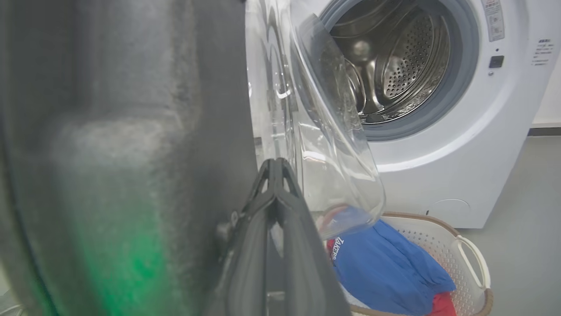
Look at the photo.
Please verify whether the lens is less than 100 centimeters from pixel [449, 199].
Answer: Yes.
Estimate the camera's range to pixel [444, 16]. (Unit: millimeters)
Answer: 394 millimeters.
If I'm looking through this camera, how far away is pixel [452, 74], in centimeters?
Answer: 43.5 centimeters.
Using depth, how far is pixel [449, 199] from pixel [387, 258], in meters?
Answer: 0.256 meters.
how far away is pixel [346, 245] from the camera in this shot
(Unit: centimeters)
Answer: 50.1 centimeters.
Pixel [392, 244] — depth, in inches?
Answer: 19.3 inches.
